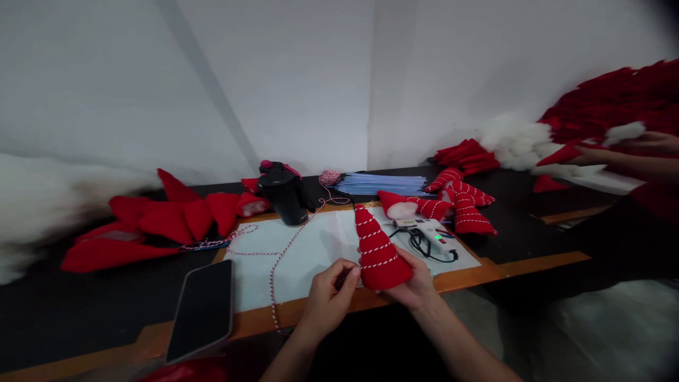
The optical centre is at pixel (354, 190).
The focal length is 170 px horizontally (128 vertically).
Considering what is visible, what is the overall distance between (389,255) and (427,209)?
0.27m

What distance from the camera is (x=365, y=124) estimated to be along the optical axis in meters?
0.61

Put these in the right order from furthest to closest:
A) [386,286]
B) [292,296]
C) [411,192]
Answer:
[411,192]
[292,296]
[386,286]

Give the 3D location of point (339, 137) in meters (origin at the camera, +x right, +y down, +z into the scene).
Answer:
(-0.055, -0.262, 0.622)

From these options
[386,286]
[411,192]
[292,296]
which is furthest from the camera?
[411,192]

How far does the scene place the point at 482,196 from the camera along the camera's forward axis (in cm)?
52.6

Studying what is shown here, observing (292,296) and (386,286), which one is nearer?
(386,286)

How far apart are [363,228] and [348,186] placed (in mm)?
377

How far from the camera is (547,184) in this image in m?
0.62

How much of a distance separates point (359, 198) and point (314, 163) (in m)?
0.28

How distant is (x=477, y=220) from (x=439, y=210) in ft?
0.28

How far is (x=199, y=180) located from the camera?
0.69 m

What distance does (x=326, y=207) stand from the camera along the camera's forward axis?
1.740 ft

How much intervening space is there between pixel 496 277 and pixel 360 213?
1.086ft

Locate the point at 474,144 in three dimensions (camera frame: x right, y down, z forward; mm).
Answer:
(522, -268, 727)

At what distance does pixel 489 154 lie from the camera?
0.70m

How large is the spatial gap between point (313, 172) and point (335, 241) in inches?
16.34

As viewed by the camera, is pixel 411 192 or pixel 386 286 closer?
pixel 386 286

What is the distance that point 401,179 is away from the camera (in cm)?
66.0

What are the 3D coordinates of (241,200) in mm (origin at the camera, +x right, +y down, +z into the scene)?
(-328, 36, 486)

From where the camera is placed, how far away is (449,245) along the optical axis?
0.37 metres

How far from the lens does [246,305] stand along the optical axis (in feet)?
0.95
